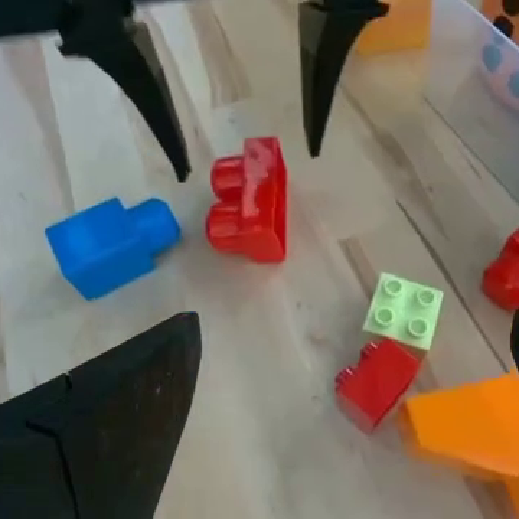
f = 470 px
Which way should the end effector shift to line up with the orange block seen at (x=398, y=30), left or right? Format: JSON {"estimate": "right"}
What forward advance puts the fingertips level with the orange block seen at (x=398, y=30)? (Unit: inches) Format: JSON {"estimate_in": 10.8}
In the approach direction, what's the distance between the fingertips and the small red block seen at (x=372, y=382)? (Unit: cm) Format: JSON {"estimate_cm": 6.6}
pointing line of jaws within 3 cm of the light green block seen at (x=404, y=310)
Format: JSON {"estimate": false}
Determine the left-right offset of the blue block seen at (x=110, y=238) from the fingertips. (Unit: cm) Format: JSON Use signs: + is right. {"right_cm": -11.4}
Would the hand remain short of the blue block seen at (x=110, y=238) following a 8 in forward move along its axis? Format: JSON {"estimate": false}
